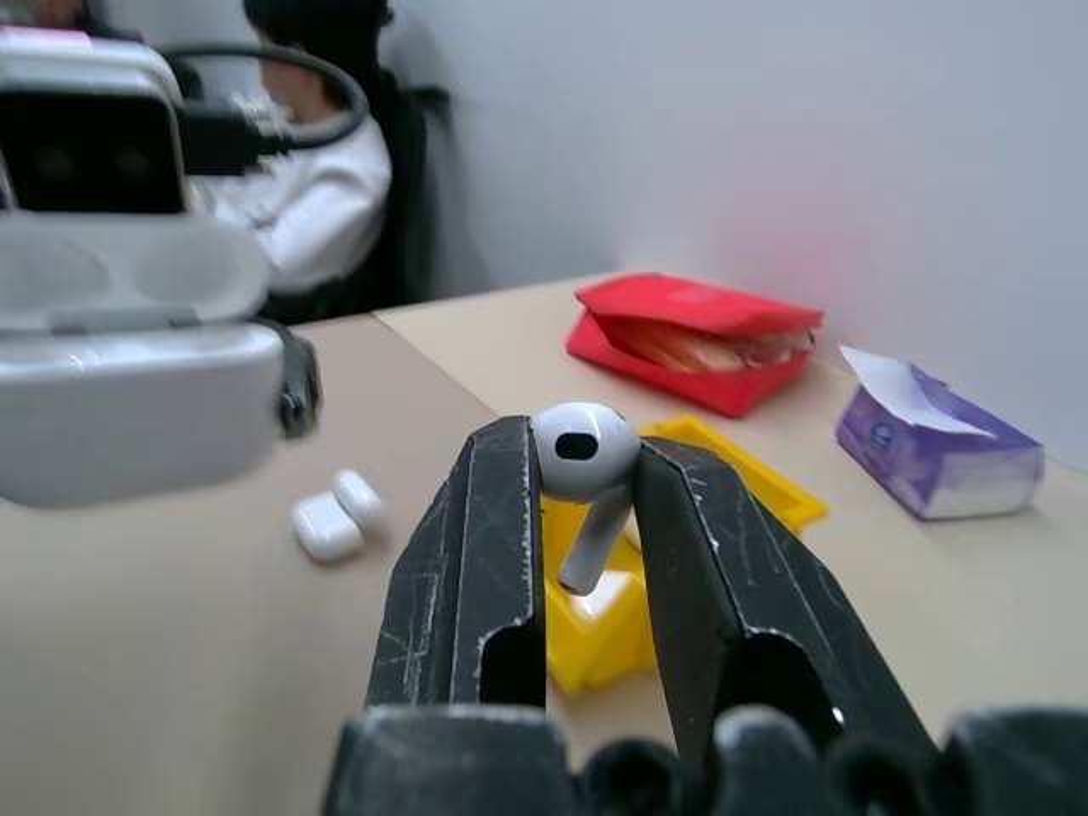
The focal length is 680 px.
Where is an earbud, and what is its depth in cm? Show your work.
Position in the image: (587, 446)
Endpoints: (580, 403), (597, 496)
Span in pixels = √((597 - 580)² + (496 - 403)²) = 95 px
Real span ≈ 1.4 cm
Depth = focal length × real span / span in pixels = 680 × 1.4 / 95 = 10.0 cm
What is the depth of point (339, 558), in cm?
43.1
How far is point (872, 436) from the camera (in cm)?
57.4
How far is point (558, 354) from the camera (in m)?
0.743
